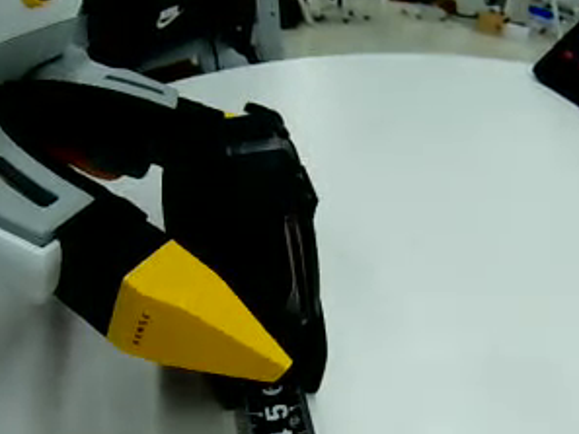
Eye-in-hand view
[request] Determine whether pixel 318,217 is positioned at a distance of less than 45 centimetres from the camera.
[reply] Yes.
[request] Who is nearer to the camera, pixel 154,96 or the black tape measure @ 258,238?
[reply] the black tape measure @ 258,238
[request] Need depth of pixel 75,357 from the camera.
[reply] Maybe 17.8 centimetres.
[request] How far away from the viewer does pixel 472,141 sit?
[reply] 30.4 centimetres or so.
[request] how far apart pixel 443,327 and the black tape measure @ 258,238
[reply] About 9.8 centimetres.
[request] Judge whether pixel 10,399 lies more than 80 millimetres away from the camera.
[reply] Yes.
